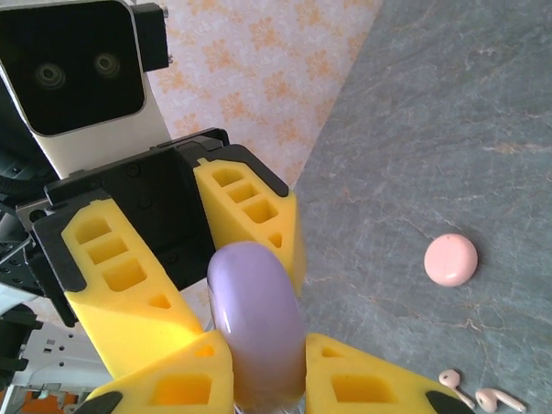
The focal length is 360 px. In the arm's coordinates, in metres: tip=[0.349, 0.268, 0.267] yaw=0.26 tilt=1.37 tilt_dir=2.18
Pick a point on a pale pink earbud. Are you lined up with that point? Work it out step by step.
Pale pink earbud: at (487, 397)
Going straight down, the gripper lands at: (274, 351)
Gap right in the image ≈ -0.088 m, after correcting for the viewing angle (in raw pixels, the point is right of the landing spot)
Gap up in the image ≈ 0.037 m, after correcting for the viewing angle (in raw pixels, the point is below the landing spot)
Image right, in the arm's axes = (cos(yaw), sin(yaw)) = (cos(0.26), sin(0.26)) = (0.966, 0.257)
Image up, in the arm's axes = (-sin(yaw), cos(yaw)) = (-0.257, 0.966)
Move = gap right × image right + gap up × image up = -0.088 × (0.966, 0.257) + 0.037 × (-0.257, 0.966) = (-0.095, 0.013) m
New position = tip + move = (0.349, 0.268) + (-0.095, 0.013) = (0.254, 0.281) m
Distance to move = √((-0.095)² + 0.013²) = 0.096 m
Lined up (within 0.02 m)? 0.096 ≥ 0.02, so no
